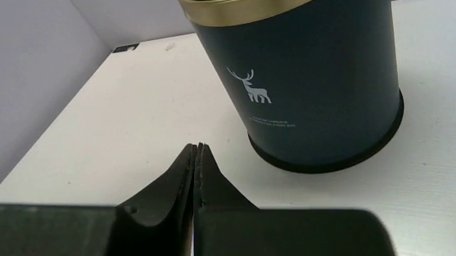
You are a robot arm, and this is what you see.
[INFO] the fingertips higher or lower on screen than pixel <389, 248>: Higher.
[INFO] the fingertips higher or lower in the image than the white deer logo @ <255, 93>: Lower.
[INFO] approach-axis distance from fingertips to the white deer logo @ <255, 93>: 0.167 metres.
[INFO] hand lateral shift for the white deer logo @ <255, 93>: Right by 0.055 metres.
